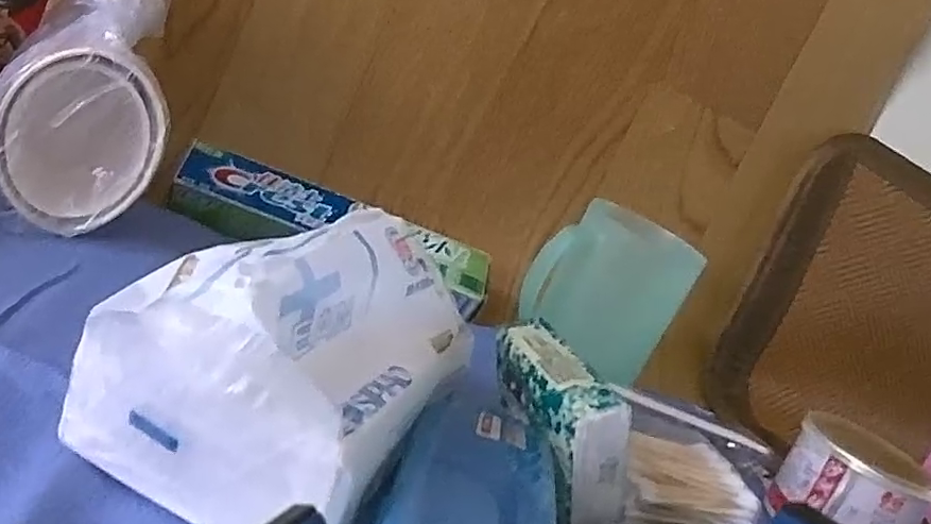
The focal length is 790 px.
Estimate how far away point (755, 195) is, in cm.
55.9
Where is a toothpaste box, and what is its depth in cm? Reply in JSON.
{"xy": [241, 197], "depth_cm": 41.4}
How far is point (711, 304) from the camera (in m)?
0.572
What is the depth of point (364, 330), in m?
0.233
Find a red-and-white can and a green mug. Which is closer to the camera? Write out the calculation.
Red-and-white can: at (843, 471), depth ~ 35.7 cm
Green mug: at (613, 279), depth ~ 45.0 cm
Compare the depths: 35.7 < 45.0
Closer: red-and-white can
